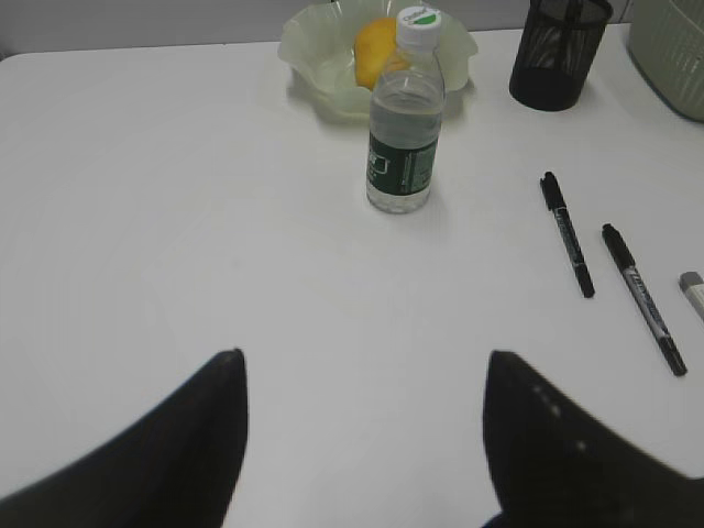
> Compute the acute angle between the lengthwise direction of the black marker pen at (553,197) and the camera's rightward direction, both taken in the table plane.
87 degrees
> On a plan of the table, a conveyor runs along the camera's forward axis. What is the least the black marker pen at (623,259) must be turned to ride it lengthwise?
7 degrees
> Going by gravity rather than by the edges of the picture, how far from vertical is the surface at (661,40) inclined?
4 degrees
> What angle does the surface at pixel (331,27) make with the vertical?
39 degrees
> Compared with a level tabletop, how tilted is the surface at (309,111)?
0 degrees
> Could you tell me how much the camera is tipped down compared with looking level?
51 degrees
